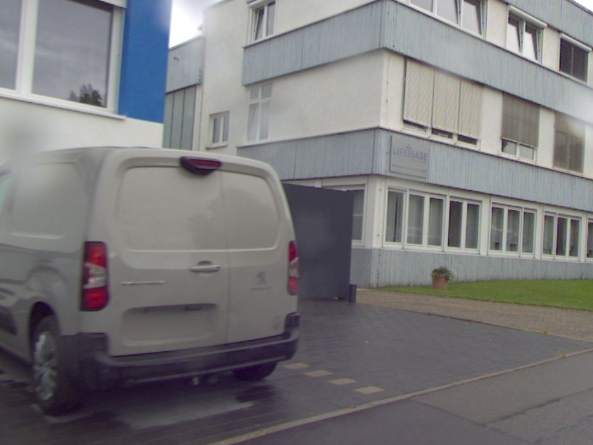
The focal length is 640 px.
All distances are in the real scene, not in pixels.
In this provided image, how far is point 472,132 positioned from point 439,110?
5.37 ft

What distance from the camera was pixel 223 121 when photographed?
77.0 feet

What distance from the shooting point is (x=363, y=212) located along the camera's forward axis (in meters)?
17.2

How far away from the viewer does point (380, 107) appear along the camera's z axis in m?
16.8

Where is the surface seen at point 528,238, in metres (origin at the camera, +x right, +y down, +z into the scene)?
(7.98, 0.55, 21.50)

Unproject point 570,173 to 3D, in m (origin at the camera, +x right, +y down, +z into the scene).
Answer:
(9.80, -1.69, 22.30)

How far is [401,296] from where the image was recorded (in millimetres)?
13412

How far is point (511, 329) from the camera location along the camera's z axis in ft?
26.8

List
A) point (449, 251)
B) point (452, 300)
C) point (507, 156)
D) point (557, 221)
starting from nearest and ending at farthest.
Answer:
point (452, 300), point (449, 251), point (507, 156), point (557, 221)

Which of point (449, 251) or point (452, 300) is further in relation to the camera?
point (449, 251)

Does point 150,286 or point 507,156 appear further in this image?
point 507,156

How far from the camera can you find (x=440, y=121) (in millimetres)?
18047

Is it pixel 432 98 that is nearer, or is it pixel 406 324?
pixel 406 324

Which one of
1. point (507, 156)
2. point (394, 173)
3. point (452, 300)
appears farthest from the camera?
point (507, 156)

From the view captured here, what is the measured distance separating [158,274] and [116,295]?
330 mm

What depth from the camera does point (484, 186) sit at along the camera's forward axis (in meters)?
19.2

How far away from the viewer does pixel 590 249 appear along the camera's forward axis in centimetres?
2348

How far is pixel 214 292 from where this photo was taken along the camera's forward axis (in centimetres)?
444

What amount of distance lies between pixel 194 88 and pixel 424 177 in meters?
11.0

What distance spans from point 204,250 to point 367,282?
12.5m

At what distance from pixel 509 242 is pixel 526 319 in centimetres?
1191

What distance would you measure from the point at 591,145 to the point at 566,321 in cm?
1643

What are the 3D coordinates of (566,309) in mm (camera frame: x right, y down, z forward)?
(4933, 1530, 11374)
